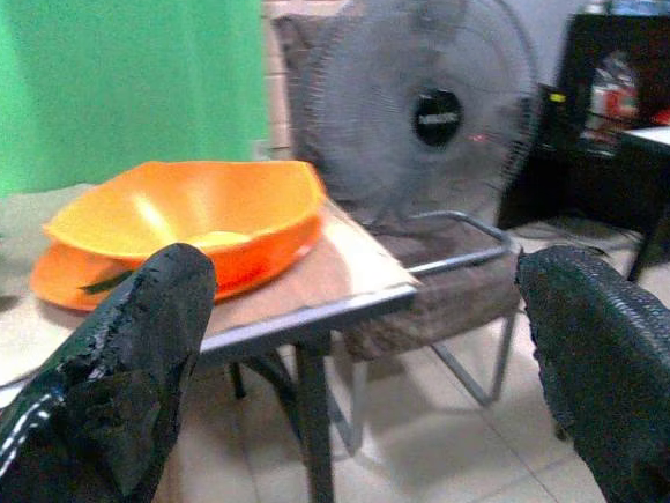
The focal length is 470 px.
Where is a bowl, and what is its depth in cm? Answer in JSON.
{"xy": [248, 214], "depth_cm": 39.8}
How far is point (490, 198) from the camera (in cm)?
89.3
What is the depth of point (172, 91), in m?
0.531
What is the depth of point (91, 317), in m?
0.069
